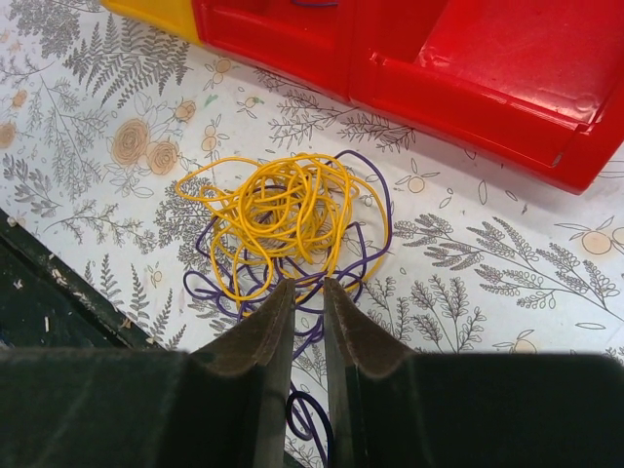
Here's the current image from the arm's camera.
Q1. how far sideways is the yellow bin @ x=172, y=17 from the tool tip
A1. 94 mm to the left.

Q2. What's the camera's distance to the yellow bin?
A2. 256 mm.

